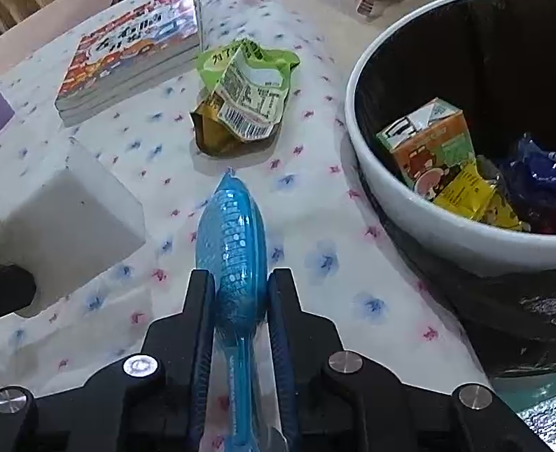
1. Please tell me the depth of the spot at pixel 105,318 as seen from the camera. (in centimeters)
around 21.5 cm
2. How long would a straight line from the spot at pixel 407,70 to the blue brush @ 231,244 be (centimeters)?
around 18.6 cm
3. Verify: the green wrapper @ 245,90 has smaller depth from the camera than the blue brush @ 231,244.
no
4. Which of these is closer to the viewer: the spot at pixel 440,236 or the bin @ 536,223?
the spot at pixel 440,236
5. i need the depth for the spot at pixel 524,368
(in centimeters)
around 16.3 cm
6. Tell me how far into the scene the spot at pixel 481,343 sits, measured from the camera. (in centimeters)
around 15.9 cm
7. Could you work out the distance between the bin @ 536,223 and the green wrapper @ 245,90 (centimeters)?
around 19.4 cm
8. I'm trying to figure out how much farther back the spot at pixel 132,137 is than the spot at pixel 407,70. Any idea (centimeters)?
around 7.4 cm
